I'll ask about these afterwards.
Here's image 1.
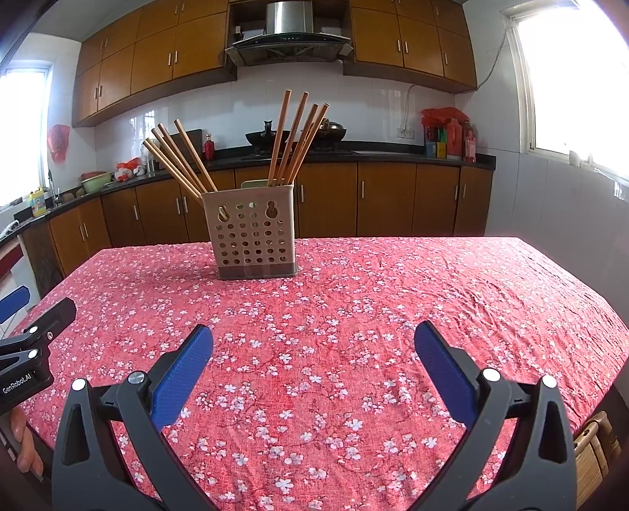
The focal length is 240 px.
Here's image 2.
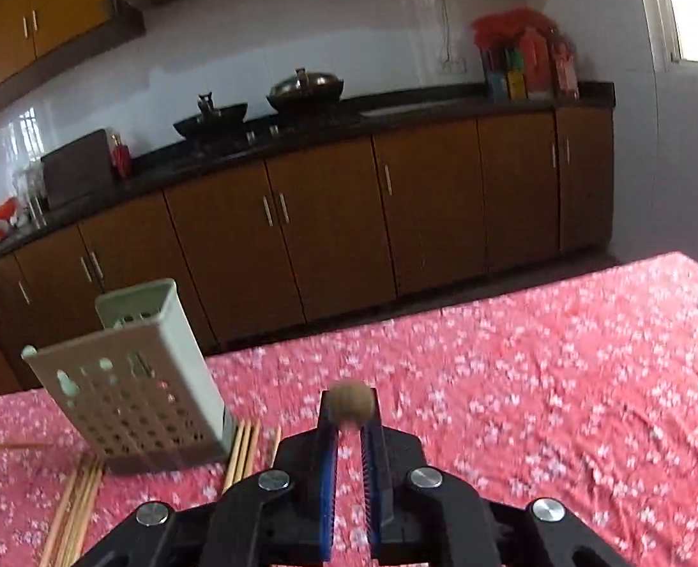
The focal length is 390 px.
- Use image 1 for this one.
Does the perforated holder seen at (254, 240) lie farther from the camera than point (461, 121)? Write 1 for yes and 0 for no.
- 0
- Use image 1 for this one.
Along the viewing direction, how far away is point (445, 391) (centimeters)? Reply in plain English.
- Point (445, 391) is at a depth of 7.2 cm.
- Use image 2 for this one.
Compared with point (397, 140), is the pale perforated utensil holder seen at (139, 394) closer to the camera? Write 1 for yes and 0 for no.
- 1
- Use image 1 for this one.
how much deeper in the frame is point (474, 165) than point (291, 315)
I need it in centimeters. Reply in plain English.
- The additional distance from the camera to point (474, 165), beyond point (291, 315), is 116.5 cm.
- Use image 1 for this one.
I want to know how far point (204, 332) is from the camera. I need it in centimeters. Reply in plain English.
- Point (204, 332) lies at roughly 10.2 cm from the camera.
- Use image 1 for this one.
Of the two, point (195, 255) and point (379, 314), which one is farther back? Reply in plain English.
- Of the pair point (195, 255) and point (379, 314), the one farther out is point (195, 255).
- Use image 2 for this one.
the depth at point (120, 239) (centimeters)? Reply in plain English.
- From where the picture was taken, point (120, 239) is about 129.9 cm away.
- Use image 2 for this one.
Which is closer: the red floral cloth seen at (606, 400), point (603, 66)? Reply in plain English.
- When the red floral cloth seen at (606, 400) and point (603, 66) are compared by distance to the camera, the closer is the red floral cloth seen at (606, 400).
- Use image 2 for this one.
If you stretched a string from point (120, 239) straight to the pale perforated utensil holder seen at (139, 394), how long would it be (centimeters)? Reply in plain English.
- The vector from point (120, 239) to the pale perforated utensil holder seen at (139, 394) has a length of 128.5 cm.
